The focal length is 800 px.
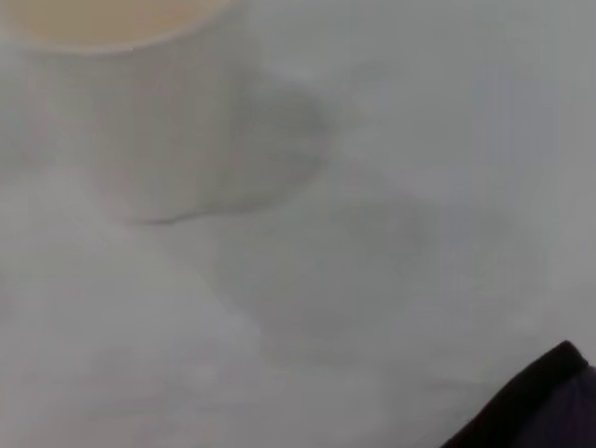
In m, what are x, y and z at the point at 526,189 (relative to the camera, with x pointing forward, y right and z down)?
(0.281, 0.080, -0.012)

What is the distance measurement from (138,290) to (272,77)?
0.339 feet

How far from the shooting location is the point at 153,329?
9.92 inches

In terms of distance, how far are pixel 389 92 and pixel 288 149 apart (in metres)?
0.048

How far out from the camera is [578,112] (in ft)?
0.991

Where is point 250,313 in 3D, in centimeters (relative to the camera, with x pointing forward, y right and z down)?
(25.4, -1.5, 2.8)

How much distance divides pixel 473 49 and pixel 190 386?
177 millimetres

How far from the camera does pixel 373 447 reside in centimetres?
22.8

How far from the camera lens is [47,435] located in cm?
23.3

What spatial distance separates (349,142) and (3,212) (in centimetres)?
12.4

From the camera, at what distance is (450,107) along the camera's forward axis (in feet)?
0.999

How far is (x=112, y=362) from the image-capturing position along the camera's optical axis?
9.68 inches

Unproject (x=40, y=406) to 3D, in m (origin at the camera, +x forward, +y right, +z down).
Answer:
(0.238, -0.075, 0.053)

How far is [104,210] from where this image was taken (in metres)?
0.279

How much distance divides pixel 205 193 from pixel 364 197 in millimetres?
55

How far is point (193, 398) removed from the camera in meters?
0.238

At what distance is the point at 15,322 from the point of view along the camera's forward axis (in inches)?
10.05

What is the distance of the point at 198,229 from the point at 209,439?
0.243 feet
